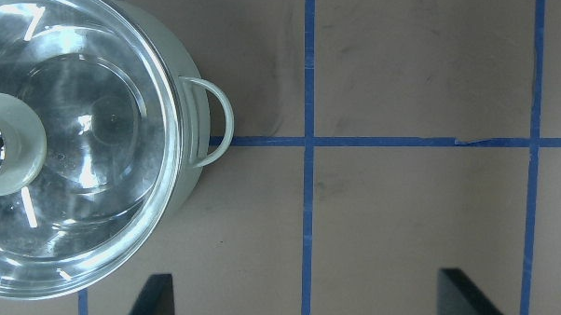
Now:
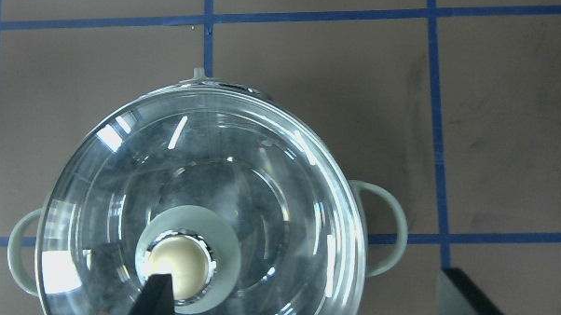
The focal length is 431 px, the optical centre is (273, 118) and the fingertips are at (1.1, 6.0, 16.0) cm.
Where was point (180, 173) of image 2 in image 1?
[38, 66]
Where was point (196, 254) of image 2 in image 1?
out of view
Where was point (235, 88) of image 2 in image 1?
out of view
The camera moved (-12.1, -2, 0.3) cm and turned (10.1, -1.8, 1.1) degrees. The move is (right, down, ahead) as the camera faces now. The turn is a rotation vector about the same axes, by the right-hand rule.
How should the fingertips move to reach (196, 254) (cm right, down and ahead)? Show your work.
In image 1: out of view, so can't triangulate
Estimated depth ≈ 25.7 cm
Right of the camera = (x - centre x) * depth / focal length = (196 - 273) * 25.7 / 431 = -4.6 cm
Down from the camera = (y - centre y) * depth / focal length = (254 - 118) * 25.7 / 431 = 8.1 cm
From the fingertips = (right, down, depth) - fingertips = (-4.6, 8.1, 25.7) - (1.1, 6.0, 16.0) = (-5.7, 2.1, 9.7) cm
Between the fingers? no
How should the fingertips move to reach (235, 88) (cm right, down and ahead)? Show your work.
In image 1: out of view, so can't triangulate
Estimated depth ≈ 33.1 cm
Right of the camera = (x - centre x) * depth / focal length = (235 - 273) * 33.1 / 431 = -2.9 cm
Down from the camera = (y - centre y) * depth / focal length = (88 - 118) * 33.1 / 431 = -2.3 cm
From the fingertips = (right, down, depth) - fingertips = (-2.9, -2.3, 33.1) - (1.1, 6.0, 16.0) = (-4.0, -8.3, 17.1) cm
Between the fingers? no
